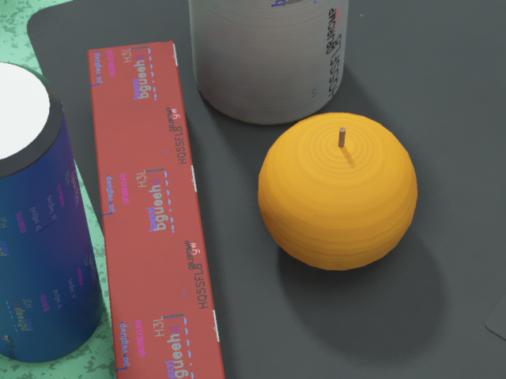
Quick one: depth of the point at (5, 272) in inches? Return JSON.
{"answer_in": 16.7}
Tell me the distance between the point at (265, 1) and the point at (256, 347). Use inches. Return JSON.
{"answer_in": 5.7}
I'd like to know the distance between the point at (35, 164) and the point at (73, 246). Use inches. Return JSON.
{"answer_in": 2.3}
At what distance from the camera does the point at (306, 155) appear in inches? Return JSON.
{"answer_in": 18.5}
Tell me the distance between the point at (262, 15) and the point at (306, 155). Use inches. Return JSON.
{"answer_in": 2.7}
